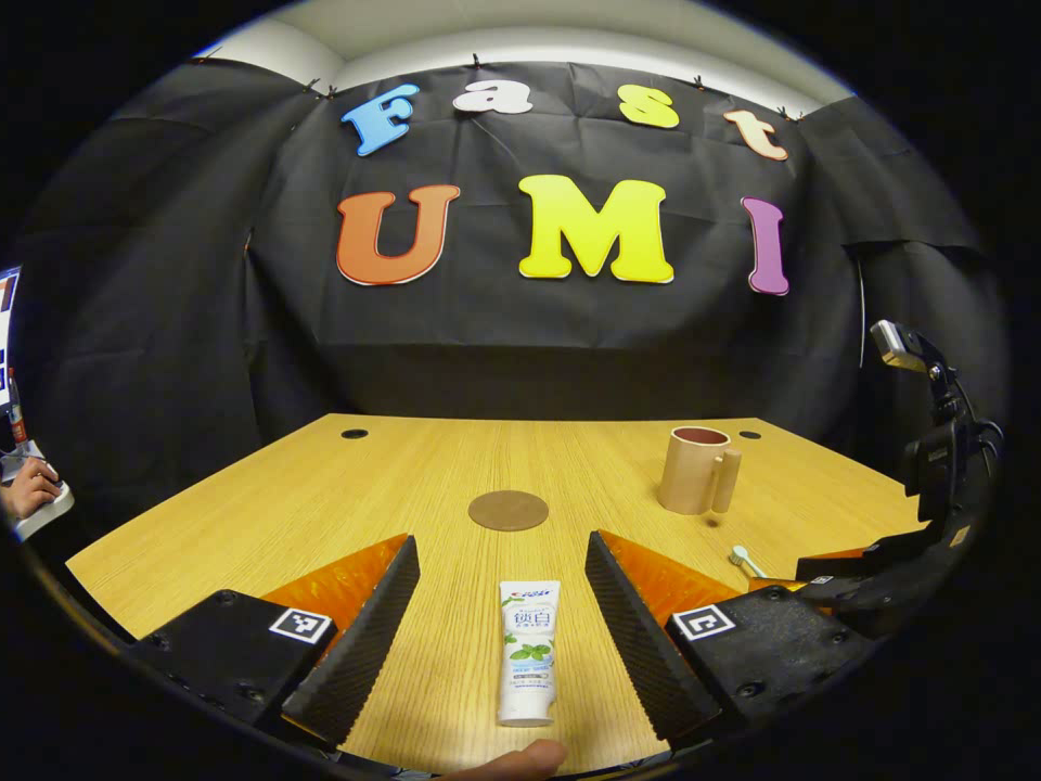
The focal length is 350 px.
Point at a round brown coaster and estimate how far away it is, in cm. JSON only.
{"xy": [509, 511], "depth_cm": 37.2}
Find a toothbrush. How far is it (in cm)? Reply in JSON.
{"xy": [742, 557], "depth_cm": 23.7}
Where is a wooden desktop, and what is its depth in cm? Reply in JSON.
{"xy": [360, 489], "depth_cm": 39.6}
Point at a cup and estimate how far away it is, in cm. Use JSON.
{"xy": [695, 470], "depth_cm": 32.7}
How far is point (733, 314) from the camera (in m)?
0.660
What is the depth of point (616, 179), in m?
0.616
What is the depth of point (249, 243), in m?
0.540
